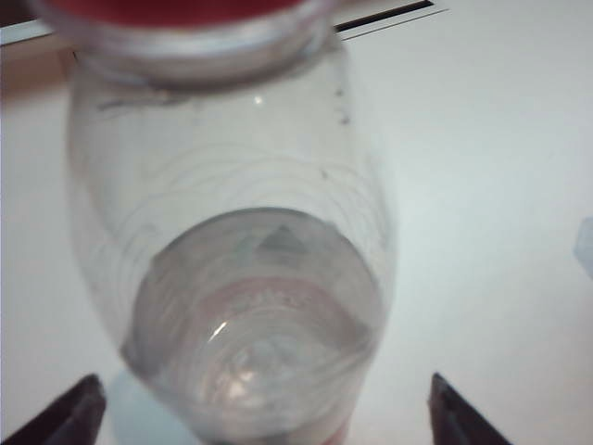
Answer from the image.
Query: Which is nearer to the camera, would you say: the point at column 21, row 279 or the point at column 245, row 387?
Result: The point at column 245, row 387
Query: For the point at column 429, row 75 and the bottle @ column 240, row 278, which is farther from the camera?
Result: The point at column 429, row 75
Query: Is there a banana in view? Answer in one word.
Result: No
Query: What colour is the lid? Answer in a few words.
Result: Dark red
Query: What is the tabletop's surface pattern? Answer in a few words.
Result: Plain, with no pattern
